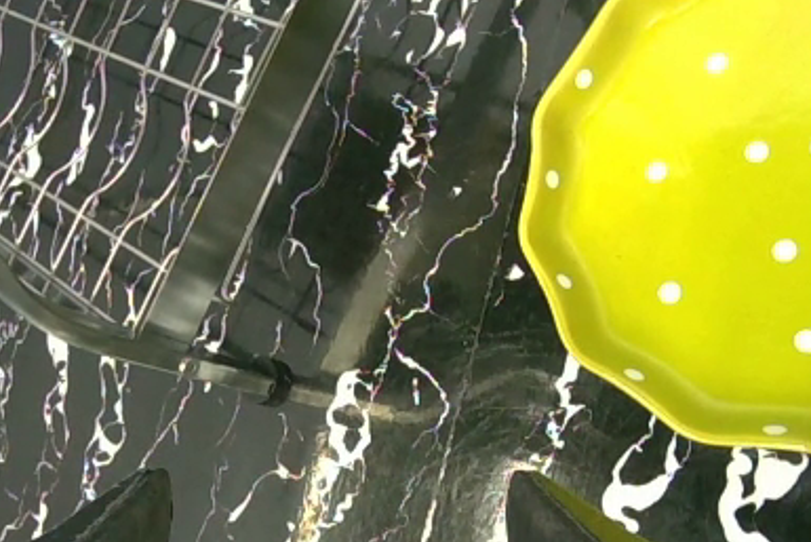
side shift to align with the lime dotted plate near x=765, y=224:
Right: 15 cm.
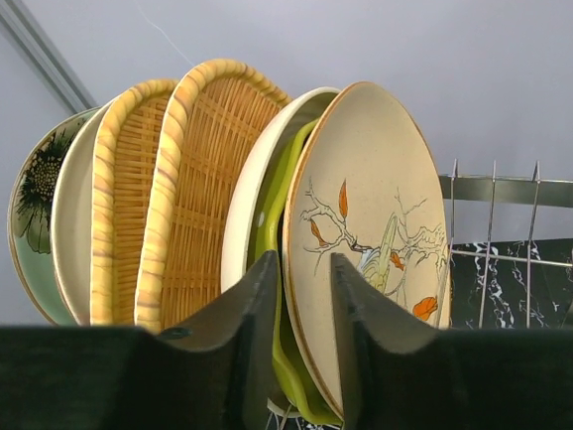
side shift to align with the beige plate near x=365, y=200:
Right: 3 cm.
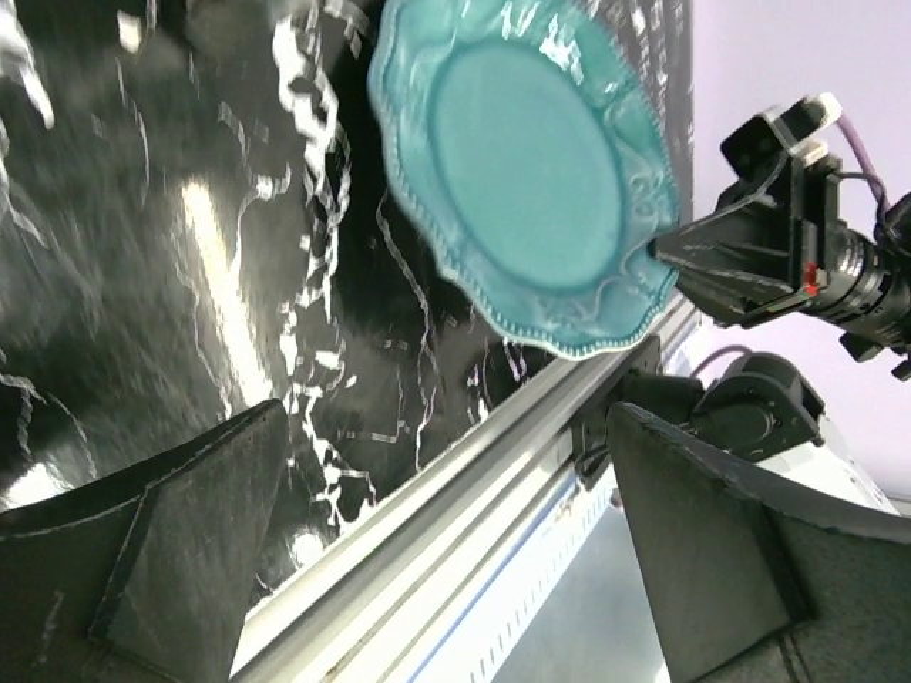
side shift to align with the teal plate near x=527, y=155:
Right: 4 cm.
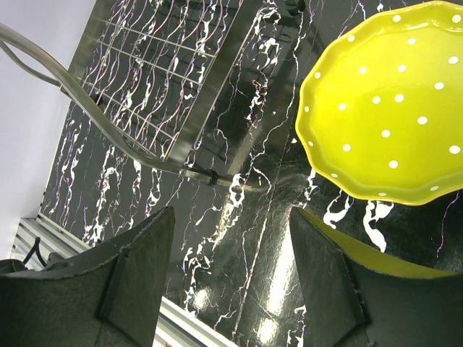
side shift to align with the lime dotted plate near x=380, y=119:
Right: 15 cm.
